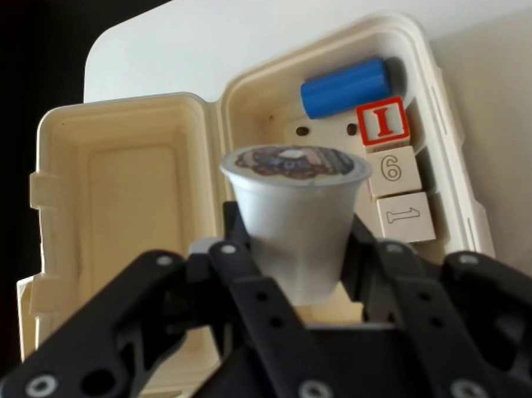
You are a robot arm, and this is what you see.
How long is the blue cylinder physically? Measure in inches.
Roughly 2.5 inches.

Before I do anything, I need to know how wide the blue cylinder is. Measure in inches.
Roughly 1.2 inches.

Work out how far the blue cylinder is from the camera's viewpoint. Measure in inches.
Roughly 12.3 inches.

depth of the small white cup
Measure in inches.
Roughly 5.2 inches.

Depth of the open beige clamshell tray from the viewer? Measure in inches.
Roughly 14.7 inches.

